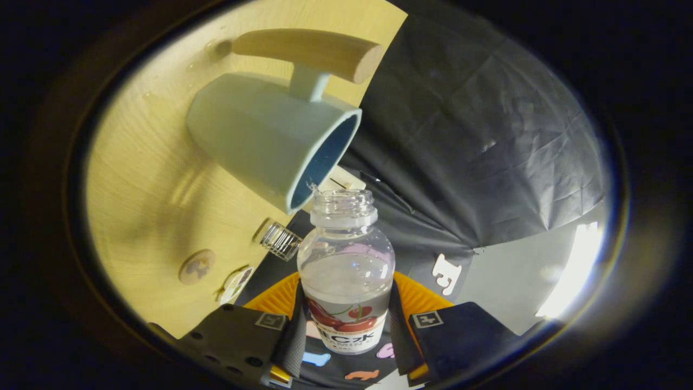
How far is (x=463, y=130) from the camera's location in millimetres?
634

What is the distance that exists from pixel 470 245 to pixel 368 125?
1415 mm

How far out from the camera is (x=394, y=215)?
3.740ft

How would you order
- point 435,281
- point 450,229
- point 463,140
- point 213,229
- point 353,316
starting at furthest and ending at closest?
point 450,229, point 435,281, point 463,140, point 213,229, point 353,316

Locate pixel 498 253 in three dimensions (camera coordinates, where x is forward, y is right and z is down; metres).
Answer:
(1.075, 1.278, 0.508)

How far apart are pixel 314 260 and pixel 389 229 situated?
1.033m

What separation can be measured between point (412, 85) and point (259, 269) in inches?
47.36

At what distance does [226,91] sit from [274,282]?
0.891m

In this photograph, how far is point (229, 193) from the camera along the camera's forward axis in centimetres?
16.8

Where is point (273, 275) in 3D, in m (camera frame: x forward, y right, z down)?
(0.734, -0.374, 0.410)

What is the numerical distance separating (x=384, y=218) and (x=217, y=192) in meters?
1.029

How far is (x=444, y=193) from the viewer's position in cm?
100.0

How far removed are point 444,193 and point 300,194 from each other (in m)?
1.089

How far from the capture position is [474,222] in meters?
1.060

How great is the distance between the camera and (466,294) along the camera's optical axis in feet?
3.603

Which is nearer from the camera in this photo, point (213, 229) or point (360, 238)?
point (360, 238)

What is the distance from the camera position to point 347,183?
0.502 meters

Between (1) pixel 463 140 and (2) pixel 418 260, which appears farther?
(2) pixel 418 260

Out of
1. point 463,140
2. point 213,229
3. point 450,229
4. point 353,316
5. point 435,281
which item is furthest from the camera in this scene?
point 450,229

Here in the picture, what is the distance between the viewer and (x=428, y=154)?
843 mm

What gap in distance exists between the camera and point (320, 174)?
0.122 m

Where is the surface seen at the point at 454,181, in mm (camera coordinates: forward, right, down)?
(893, 595, -134)

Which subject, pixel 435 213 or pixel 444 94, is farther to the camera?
pixel 435 213
